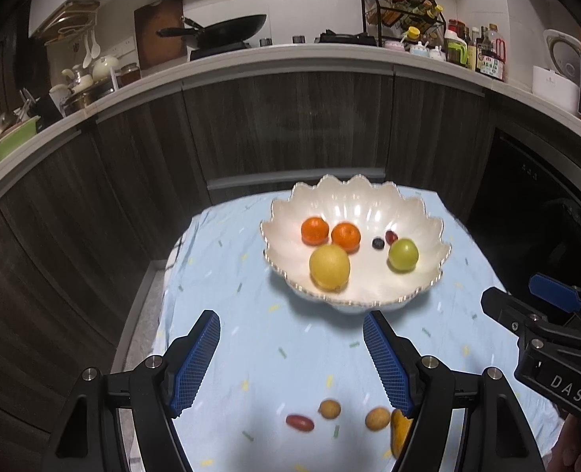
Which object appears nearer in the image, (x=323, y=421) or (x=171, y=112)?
(x=323, y=421)

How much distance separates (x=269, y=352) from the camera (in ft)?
0.880

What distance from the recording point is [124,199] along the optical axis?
0.748 metres

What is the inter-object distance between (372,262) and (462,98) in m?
0.645

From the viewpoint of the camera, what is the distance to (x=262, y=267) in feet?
1.223

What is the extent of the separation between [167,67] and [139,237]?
82.8 cm

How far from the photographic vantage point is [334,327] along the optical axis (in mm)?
291

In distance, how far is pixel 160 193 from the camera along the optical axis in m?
0.747

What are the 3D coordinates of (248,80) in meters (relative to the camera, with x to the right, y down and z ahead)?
(-0.108, -0.409, 0.537)

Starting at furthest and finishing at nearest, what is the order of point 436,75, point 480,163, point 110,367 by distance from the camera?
point 480,163 → point 110,367 → point 436,75

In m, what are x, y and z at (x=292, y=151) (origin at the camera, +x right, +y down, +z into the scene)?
(0.004, -0.246, 0.683)

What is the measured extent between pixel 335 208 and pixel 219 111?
432 millimetres

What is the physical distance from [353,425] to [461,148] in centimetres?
84.3

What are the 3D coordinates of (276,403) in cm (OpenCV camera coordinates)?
(-1.5, 18.1, 21.8)

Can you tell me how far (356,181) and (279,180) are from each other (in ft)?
1.129

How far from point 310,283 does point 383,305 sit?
0.114 meters

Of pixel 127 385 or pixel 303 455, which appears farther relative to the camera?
pixel 303 455

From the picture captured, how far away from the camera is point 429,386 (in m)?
0.058

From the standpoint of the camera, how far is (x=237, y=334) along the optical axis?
0.946 feet

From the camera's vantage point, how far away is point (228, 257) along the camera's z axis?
394mm

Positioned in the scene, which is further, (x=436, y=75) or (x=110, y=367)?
(x=110, y=367)

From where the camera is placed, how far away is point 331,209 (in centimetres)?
43.7

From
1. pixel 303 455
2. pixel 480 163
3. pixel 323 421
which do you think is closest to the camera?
pixel 303 455
